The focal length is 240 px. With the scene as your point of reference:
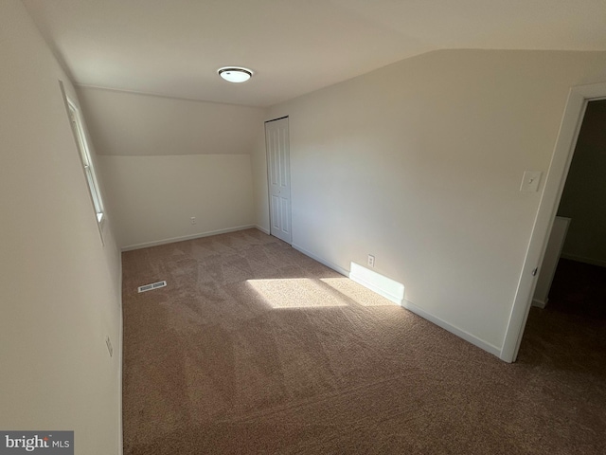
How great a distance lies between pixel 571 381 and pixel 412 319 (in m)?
1.06

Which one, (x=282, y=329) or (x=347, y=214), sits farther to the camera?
(x=347, y=214)

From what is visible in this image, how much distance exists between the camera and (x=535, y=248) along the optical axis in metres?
1.66

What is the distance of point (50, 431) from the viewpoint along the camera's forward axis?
2.18ft

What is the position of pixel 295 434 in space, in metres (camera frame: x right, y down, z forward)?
(-0.04, 1.20, 1.41)

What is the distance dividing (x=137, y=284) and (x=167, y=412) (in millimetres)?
1992

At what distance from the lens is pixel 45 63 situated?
1500mm

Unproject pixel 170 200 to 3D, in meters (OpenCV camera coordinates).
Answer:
(-2.38, -0.49, 4.39)

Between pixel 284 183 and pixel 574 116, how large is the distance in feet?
10.7

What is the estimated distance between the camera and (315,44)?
176 cm

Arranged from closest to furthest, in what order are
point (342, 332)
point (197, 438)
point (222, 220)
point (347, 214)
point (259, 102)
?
1. point (197, 438)
2. point (342, 332)
3. point (347, 214)
4. point (259, 102)
5. point (222, 220)

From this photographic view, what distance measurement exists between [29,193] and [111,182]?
12.0 ft

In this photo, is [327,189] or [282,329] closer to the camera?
[282,329]

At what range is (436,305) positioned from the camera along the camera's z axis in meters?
2.28

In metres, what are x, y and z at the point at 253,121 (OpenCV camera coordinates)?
(-0.85, -1.82, 4.20)

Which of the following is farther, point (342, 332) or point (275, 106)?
point (275, 106)

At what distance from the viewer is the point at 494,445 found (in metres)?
1.35

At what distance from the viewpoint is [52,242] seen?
0.99 metres

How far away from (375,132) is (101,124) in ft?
11.5

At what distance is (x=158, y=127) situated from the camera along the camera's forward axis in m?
3.57

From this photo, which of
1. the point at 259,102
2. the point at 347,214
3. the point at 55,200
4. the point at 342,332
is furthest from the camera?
the point at 259,102

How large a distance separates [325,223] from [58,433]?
2974mm

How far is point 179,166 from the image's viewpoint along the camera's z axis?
14.2 ft
